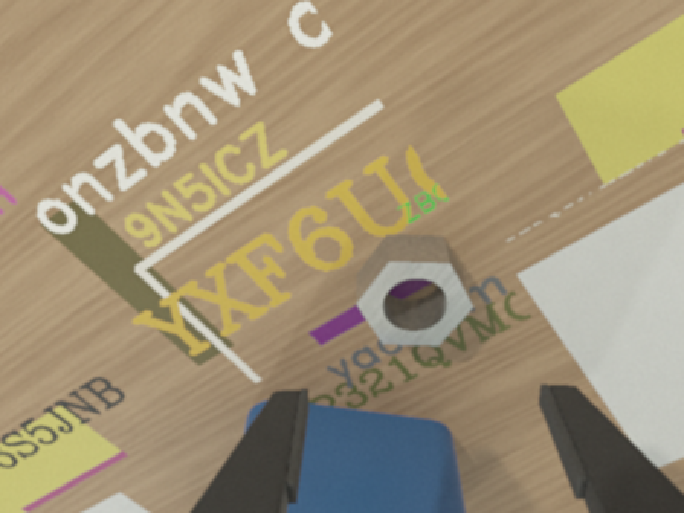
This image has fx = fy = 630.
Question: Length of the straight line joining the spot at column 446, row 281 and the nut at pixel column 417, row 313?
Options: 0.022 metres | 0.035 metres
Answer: 0.022 metres

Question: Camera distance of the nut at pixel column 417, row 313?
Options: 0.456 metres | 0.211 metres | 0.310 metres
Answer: 0.211 metres

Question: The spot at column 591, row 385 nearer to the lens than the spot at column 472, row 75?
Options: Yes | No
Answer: No

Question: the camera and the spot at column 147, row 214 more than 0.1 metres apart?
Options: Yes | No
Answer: Yes

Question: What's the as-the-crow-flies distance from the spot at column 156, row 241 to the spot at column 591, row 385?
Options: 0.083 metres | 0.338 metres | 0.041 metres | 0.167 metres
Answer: 0.167 metres

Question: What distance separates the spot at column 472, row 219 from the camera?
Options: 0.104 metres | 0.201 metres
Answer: 0.201 metres

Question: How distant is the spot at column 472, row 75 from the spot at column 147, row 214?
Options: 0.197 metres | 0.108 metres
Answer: 0.108 metres

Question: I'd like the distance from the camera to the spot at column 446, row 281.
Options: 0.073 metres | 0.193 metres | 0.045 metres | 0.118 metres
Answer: 0.193 metres

